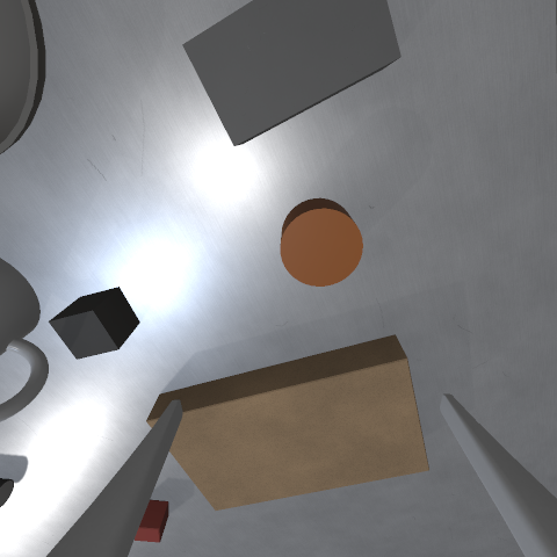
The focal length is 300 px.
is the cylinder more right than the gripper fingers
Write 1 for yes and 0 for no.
1
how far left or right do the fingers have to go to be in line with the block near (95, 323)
13.3cm left
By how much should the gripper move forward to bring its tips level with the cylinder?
8.6cm
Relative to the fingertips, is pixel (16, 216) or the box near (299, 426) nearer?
the box near (299, 426)
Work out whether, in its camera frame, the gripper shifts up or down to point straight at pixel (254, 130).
up
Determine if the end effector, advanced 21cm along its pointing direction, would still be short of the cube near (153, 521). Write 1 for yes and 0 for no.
0
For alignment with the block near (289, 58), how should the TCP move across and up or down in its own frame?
0.7cm left, then 12.2cm up
